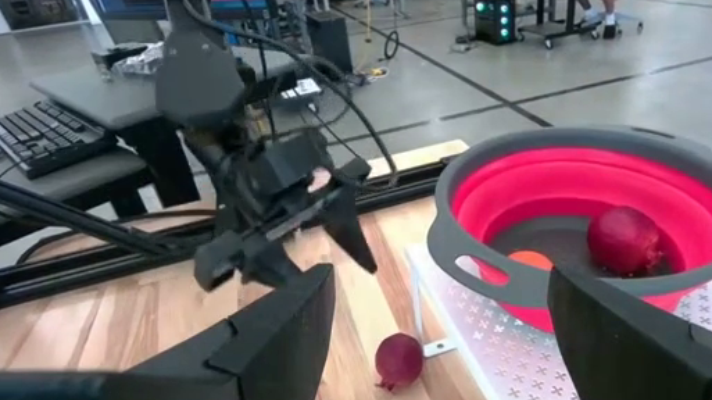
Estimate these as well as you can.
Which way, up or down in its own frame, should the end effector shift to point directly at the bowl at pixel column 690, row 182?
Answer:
down
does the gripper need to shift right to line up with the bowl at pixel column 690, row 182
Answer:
yes
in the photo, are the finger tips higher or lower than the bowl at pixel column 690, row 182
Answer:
lower
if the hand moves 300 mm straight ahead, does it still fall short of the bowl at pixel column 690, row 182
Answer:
no
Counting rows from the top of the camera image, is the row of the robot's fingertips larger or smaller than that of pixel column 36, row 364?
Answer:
smaller
